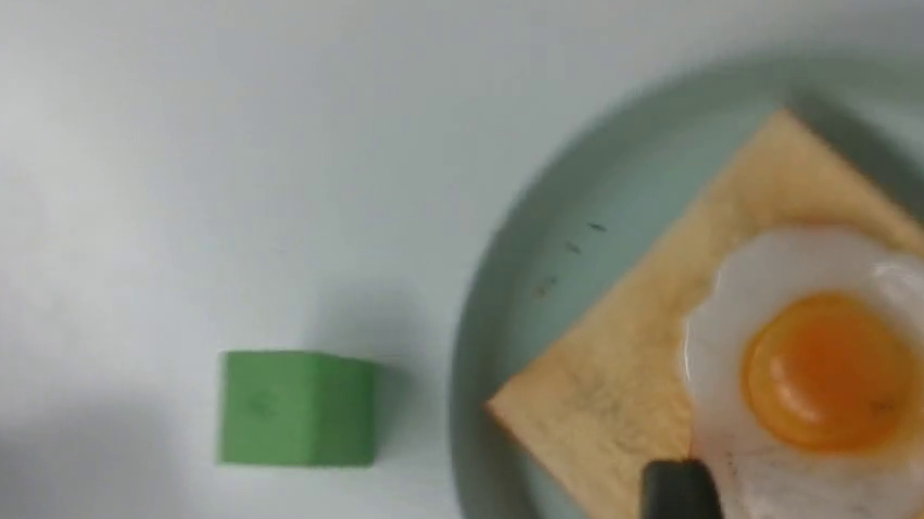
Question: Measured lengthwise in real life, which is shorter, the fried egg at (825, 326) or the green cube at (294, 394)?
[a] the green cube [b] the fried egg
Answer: a

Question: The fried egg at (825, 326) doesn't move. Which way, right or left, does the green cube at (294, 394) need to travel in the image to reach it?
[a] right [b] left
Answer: a

